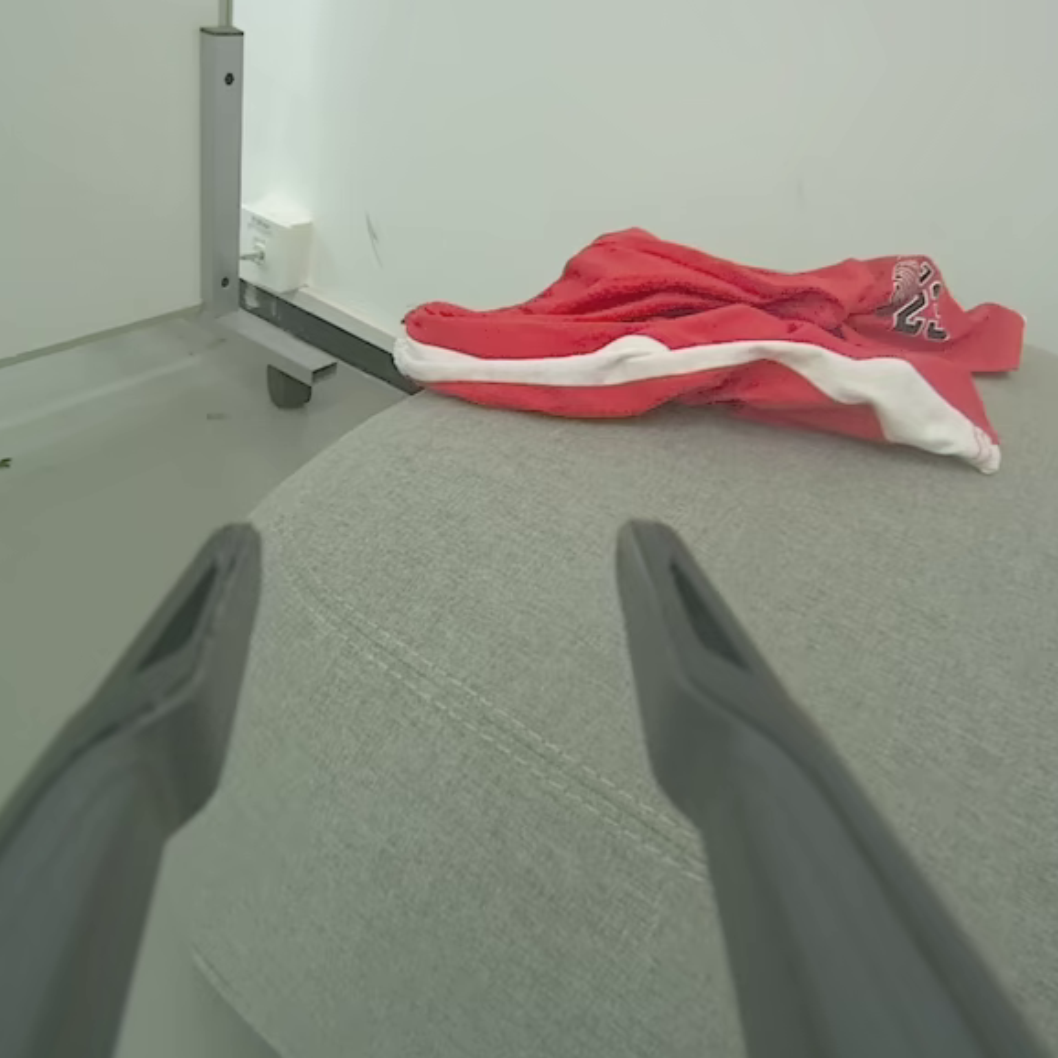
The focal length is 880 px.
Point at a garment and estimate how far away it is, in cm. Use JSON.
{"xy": [837, 348], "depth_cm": 37.2}
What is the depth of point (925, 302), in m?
0.45
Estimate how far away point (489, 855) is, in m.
0.26
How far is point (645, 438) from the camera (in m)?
0.36
